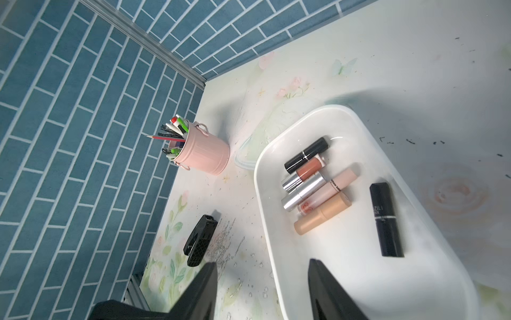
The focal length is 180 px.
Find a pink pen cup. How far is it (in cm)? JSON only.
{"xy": [205, 151], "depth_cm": 41.6}
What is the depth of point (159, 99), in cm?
66.4
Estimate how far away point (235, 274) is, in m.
0.34
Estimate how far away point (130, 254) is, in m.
0.63
